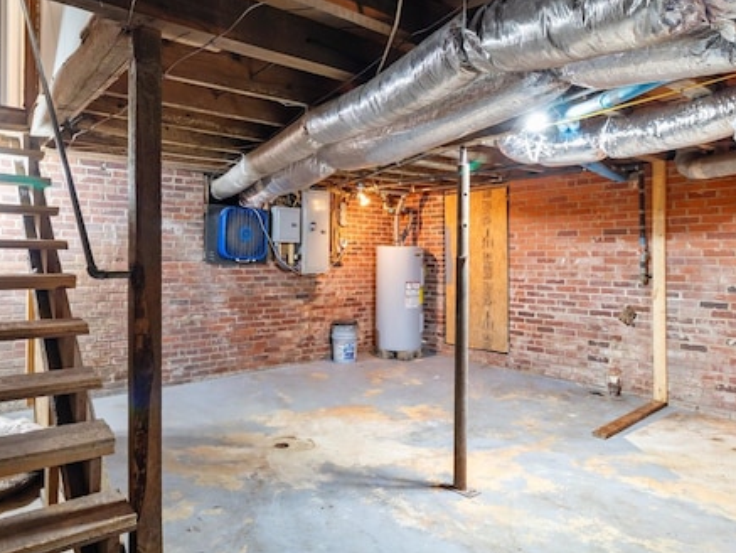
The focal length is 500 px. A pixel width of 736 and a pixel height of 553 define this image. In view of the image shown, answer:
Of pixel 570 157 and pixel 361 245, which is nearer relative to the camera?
pixel 570 157

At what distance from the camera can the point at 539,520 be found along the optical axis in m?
2.47

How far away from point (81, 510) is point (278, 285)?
422 cm

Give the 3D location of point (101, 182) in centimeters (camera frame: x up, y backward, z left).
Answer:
(84, -435, 241)

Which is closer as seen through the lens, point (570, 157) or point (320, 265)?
point (570, 157)

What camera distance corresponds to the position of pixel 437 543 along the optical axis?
7.26ft

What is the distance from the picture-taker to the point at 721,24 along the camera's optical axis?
1.38m

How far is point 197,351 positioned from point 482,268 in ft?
10.9

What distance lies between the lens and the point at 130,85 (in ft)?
6.11

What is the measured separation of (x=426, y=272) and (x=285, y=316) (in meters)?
2.07

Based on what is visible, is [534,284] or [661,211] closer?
[661,211]

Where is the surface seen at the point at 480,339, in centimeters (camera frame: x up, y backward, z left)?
(-75, -603, -128)

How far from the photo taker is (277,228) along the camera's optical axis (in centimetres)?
536

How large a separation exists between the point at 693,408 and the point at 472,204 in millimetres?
2959

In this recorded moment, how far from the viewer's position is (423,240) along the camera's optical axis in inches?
271

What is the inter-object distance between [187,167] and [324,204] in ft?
5.05

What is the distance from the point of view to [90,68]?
7.47ft

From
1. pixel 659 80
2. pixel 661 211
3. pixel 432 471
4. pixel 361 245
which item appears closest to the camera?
pixel 659 80

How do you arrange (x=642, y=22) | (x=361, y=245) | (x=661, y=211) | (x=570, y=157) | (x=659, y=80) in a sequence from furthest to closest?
(x=361, y=245), (x=661, y=211), (x=570, y=157), (x=659, y=80), (x=642, y=22)

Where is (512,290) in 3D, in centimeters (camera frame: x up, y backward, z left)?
(-17, -574, -155)

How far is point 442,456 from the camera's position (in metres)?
3.21

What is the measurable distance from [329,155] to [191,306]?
246 cm

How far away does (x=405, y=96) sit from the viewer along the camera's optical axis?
2173 mm
